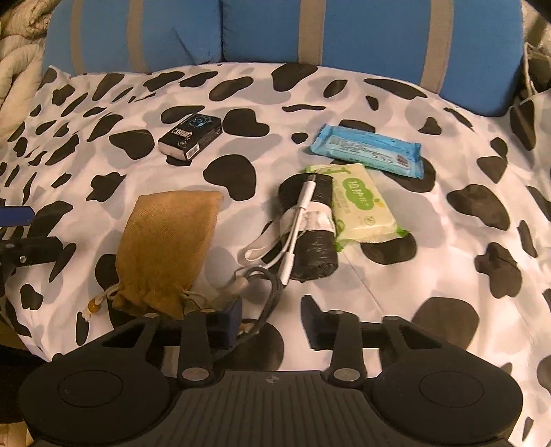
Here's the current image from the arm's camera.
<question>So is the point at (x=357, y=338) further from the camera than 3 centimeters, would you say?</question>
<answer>Yes</answer>
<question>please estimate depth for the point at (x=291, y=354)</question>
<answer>Around 16.8 centimeters</answer>
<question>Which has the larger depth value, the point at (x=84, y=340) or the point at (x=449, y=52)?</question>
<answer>The point at (x=449, y=52)</answer>
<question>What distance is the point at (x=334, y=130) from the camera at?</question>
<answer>Around 29.1 centimeters</answer>
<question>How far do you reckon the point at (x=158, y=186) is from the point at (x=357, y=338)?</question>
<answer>Around 26.4 centimeters</answer>
